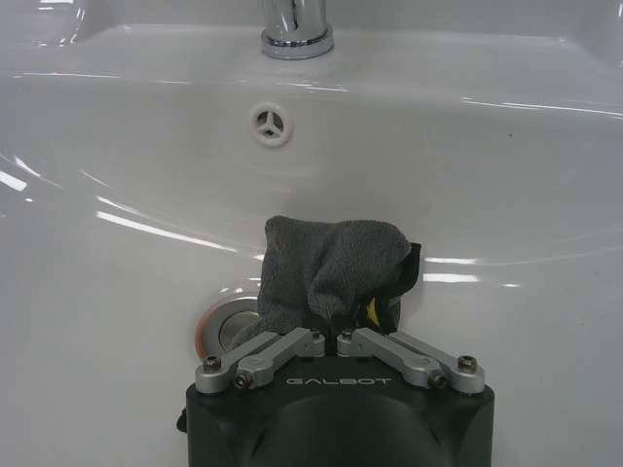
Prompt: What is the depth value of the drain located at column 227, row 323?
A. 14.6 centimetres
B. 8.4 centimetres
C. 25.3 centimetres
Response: C. 25.3 centimetres

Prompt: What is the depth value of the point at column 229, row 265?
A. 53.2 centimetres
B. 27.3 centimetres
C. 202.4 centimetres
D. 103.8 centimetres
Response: B. 27.3 centimetres

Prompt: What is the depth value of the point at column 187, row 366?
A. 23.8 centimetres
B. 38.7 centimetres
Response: A. 23.8 centimetres

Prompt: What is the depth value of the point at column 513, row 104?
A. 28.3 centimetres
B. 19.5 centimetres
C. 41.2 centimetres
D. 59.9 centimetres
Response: B. 19.5 centimetres

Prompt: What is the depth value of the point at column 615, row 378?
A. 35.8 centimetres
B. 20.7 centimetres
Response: B. 20.7 centimetres

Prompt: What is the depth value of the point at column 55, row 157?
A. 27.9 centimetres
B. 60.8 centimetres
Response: A. 27.9 centimetres

